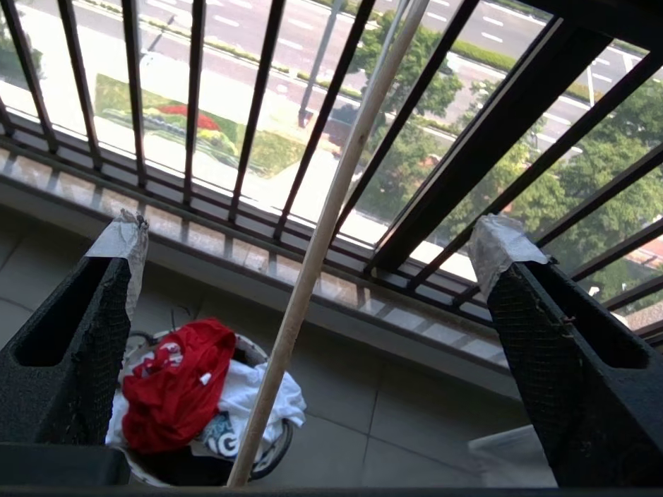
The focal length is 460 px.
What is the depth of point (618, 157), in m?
0.74
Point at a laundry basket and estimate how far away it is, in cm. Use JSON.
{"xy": [210, 469], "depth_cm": 92.0}
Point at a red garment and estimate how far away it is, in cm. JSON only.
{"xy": [173, 402], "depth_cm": 87.0}
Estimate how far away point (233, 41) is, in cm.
78.4
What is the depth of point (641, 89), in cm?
63.7
